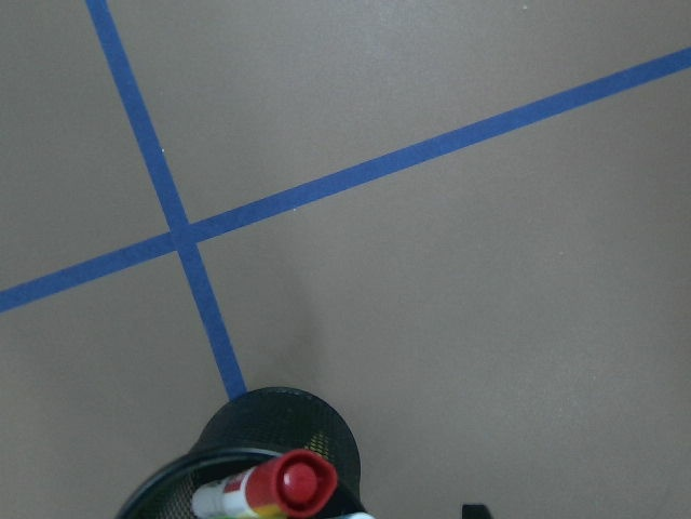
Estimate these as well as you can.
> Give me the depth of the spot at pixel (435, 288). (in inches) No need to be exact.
Somewhere near 10 inches.
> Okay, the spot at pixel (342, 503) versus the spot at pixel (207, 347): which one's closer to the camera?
The spot at pixel (342, 503) is nearer the lens.
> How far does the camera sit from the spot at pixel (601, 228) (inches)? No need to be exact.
10 inches from the camera.
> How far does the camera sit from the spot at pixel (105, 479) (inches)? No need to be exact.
Estimated at 10 inches.
